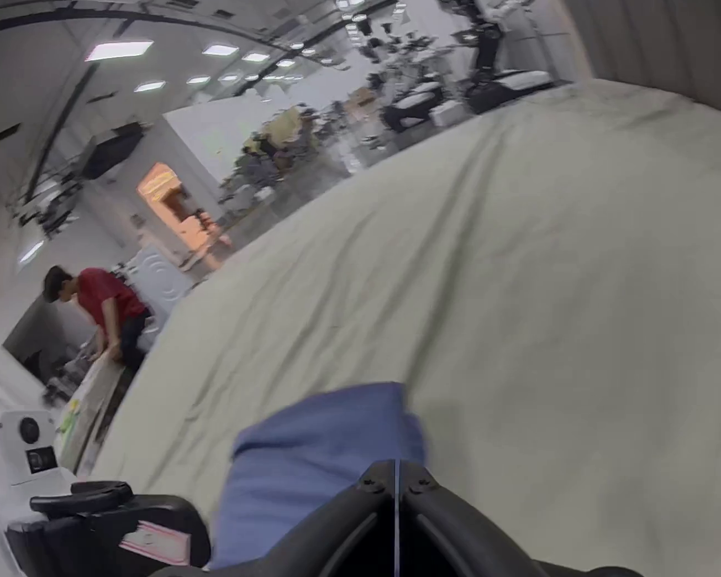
Checking: how far is the surface at [396, 83] from my camera right now (inches)?
Answer:
135.9 inches
what depth is the surface at [643, 465] at
In inches, please.
Answer:
4.7 inches
Depth estimate for the surface at [621, 211], please. In inches, please.
Answer:
11.0 inches
Quick one: depth of the surface at [217, 143] (inches)?
Answer:
274.4 inches
